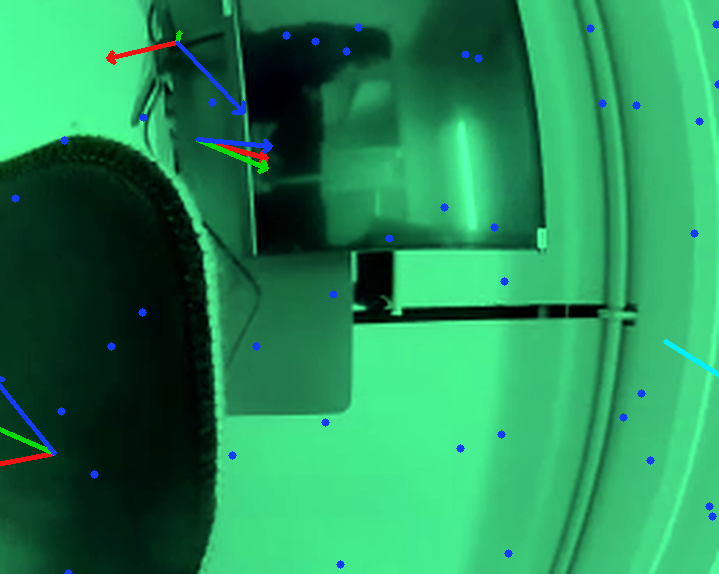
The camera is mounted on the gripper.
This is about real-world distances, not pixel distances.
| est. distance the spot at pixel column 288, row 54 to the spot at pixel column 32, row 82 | 34 centimeters |
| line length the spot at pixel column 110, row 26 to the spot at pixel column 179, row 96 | 24 centimeters |
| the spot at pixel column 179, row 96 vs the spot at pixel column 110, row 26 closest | The spot at pixel column 110, row 26 |
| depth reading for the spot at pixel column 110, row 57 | 35 centimeters |
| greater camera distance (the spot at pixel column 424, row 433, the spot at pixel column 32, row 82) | The spot at pixel column 424, row 433 |
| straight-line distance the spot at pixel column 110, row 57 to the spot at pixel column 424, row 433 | 97 centimeters |
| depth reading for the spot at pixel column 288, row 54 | 49 centimeters |
